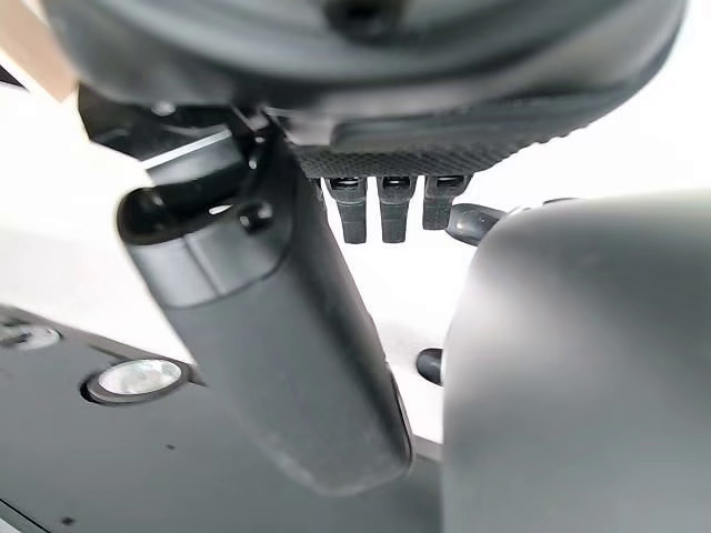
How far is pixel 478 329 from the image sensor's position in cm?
16.1

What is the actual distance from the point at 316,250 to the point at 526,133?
1.79 inches

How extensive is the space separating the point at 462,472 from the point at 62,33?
0.106 meters

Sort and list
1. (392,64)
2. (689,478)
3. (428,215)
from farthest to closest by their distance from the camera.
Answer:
(428,215)
(689,478)
(392,64)

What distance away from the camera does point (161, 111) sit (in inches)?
2.05

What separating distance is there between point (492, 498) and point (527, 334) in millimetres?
83

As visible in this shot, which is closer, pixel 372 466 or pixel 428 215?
pixel 372 466

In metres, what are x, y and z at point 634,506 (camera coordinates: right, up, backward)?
(0.062, -0.052, -0.073)

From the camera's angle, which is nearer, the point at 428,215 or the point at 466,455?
the point at 466,455

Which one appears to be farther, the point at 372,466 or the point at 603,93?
the point at 372,466

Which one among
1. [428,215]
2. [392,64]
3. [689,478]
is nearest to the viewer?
[392,64]

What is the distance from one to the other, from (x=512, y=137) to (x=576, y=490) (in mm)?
86

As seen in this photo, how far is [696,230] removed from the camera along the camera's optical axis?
0.086 m

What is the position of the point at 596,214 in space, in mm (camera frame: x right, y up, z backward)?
(62, 16, -86)

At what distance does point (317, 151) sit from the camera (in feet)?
0.241

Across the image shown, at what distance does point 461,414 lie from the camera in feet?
0.337

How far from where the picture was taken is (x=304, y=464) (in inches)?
3.28

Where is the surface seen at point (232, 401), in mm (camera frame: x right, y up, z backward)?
(-26, -27, -72)

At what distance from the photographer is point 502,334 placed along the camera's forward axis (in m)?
0.150

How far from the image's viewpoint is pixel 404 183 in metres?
0.140

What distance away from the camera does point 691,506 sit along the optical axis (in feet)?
0.221

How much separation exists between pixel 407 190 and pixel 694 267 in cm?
9.5

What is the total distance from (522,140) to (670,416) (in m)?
0.073
